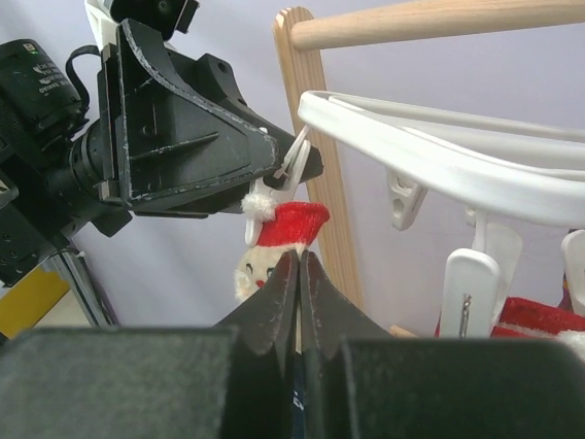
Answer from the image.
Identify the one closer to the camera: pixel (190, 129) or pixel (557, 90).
Pixel (190, 129)
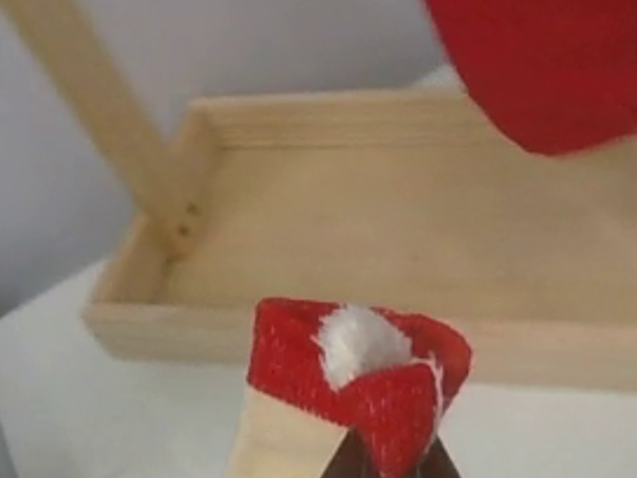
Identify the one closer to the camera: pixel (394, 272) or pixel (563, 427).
Pixel (563, 427)
